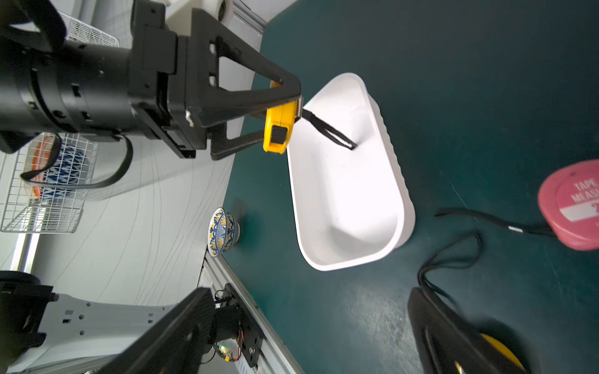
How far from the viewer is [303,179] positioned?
37.0 cm

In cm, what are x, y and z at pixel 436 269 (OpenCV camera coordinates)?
(15.0, 9.1, 23.7)

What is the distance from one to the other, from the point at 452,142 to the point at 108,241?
79.6cm

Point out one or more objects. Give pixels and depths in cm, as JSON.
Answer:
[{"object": "yellow tape measure", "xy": [278, 126], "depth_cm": 17.1}]

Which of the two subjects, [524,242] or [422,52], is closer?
[524,242]

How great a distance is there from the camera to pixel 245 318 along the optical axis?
466 mm

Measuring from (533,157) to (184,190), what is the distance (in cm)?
74.0

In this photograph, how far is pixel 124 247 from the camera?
590mm

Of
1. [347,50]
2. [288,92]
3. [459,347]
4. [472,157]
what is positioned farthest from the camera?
[347,50]

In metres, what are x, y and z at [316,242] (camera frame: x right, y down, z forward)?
(0.022, 0.084, 0.323)

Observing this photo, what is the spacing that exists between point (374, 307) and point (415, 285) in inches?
2.47

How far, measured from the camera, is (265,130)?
0.18 metres

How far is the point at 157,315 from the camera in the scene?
0.36 metres

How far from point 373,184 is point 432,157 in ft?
0.26

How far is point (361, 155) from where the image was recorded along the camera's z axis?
1.095 feet

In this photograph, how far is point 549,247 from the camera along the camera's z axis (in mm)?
182

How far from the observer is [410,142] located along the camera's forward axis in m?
0.28

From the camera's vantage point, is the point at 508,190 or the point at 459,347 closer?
the point at 459,347
